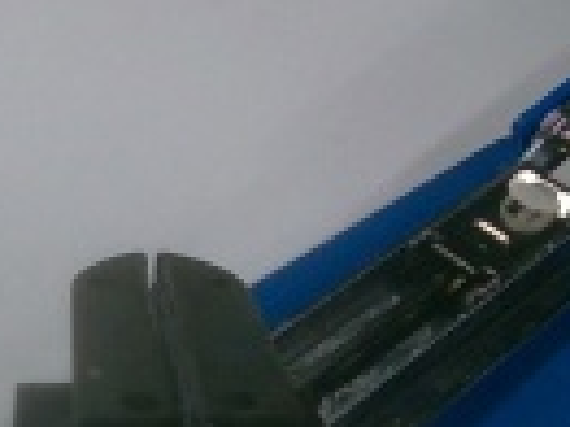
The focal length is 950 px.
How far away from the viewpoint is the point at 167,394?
8.4 centimetres

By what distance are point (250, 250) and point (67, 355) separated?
42 millimetres

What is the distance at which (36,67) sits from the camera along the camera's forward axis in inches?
8.64

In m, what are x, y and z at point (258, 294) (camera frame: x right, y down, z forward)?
(-0.005, 0.013, 0.152)

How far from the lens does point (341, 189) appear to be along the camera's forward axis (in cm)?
19.9

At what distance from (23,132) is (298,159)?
5.9cm

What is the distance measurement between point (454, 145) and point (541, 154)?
2.09 inches

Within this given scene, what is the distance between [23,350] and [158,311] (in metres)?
0.07

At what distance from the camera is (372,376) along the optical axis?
105 millimetres

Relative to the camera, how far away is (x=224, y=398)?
8.2 centimetres

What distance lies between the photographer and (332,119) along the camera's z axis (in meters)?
0.22

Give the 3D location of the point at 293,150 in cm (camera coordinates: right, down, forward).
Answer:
(0.1, -1.3, 20.7)

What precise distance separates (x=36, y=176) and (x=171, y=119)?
0.113 ft

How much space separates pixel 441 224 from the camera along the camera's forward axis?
14.5 cm

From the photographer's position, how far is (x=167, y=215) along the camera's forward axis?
0.19 m

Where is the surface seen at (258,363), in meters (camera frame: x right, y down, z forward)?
(-0.003, 0.014, 0.088)

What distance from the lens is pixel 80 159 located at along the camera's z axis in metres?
0.20

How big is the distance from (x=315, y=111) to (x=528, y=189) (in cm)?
7.3
